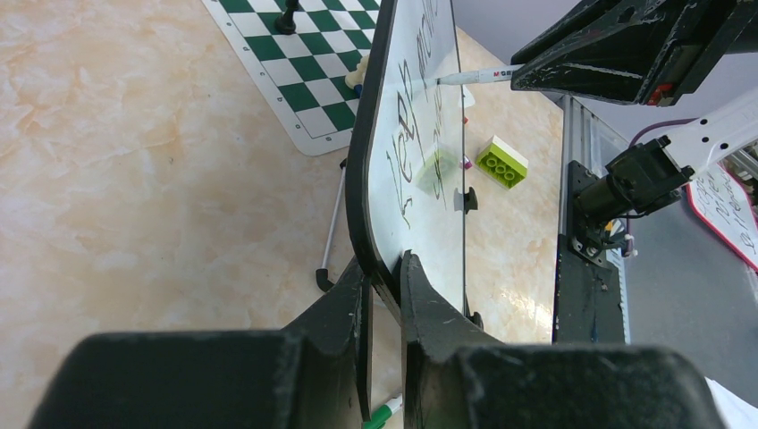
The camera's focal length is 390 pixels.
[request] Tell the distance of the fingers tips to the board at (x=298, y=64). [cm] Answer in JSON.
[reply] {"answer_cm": 38.1}
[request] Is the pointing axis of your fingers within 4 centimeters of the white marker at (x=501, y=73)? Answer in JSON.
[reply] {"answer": false}
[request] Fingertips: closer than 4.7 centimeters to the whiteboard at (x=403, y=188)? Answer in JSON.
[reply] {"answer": true}
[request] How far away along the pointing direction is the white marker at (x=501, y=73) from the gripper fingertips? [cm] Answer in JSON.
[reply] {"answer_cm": 17.0}
